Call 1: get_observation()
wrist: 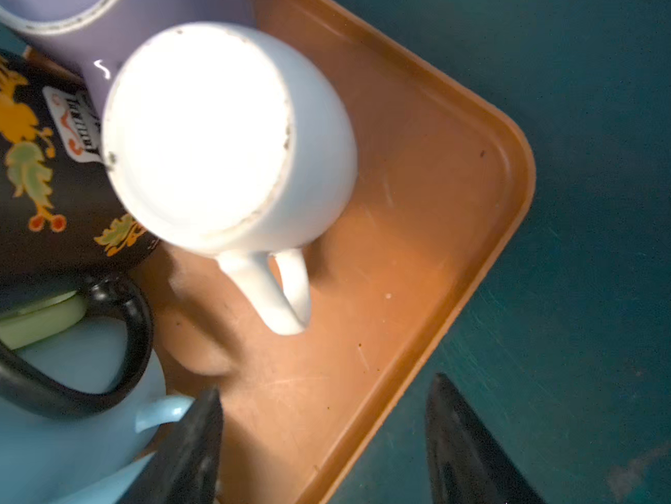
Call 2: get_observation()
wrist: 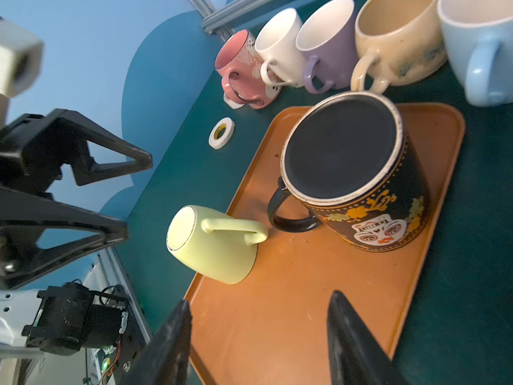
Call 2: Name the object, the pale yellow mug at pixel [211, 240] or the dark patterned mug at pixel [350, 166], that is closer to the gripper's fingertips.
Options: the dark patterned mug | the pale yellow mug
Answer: the dark patterned mug
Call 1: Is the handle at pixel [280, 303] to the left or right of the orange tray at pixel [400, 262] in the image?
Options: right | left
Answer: left
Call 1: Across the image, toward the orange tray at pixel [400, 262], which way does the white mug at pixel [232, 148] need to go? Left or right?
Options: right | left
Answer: right
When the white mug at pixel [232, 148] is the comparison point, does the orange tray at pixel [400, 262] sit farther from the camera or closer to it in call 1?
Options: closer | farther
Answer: farther
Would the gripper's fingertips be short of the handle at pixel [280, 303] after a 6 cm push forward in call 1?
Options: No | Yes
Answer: No
